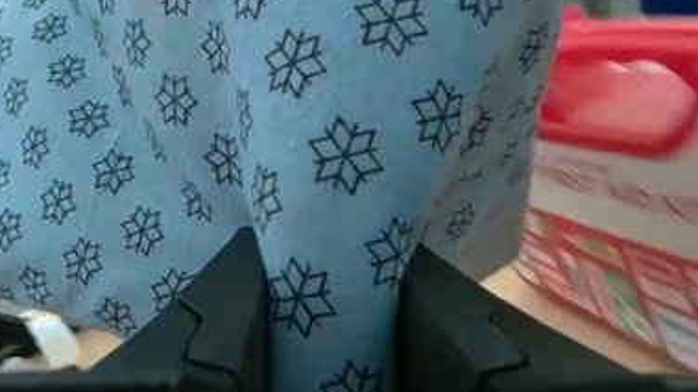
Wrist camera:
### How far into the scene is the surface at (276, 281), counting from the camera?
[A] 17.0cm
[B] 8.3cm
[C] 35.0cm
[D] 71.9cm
B

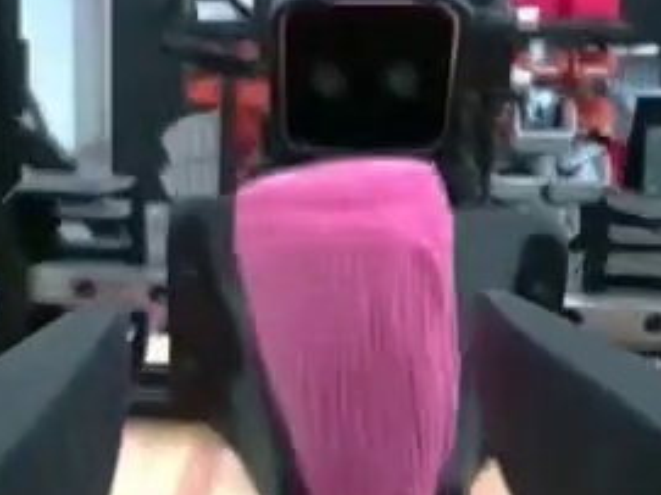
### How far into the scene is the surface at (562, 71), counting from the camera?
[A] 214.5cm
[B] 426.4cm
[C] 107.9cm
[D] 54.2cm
A

